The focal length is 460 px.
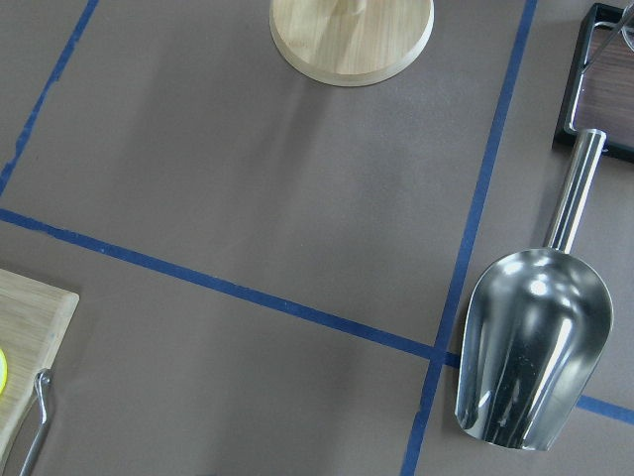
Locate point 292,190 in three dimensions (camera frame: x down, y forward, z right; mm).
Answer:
(-39, 390, -22)

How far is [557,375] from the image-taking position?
12.64 inches

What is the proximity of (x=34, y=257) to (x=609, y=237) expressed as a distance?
1.562 ft

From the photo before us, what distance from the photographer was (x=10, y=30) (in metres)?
0.437

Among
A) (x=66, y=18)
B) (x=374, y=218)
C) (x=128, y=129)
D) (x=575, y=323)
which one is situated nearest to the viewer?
(x=575, y=323)

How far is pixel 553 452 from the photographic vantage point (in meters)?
0.337

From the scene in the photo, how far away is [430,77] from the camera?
0.409 m

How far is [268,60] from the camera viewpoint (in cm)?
41.9

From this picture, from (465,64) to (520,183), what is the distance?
4.69 inches

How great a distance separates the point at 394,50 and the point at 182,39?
196mm

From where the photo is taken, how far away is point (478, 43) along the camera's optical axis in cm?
41.5

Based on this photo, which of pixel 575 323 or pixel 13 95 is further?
pixel 13 95

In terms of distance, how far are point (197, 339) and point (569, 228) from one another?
0.290m

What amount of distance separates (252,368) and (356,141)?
0.682 ft

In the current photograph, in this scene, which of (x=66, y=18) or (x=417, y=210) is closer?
(x=417, y=210)

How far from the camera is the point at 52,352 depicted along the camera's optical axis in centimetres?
36.0

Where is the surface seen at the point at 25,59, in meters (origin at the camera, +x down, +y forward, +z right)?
(-0.166, 0.429, -0.275)

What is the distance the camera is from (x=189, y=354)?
362 mm

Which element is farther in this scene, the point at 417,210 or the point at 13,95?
the point at 13,95

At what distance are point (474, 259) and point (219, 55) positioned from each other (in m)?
0.290

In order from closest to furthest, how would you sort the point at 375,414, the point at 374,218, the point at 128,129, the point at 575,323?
the point at 575,323 → the point at 375,414 → the point at 374,218 → the point at 128,129

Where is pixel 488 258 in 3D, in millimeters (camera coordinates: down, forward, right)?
(18, 371, 138)

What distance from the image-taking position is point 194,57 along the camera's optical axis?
0.423m
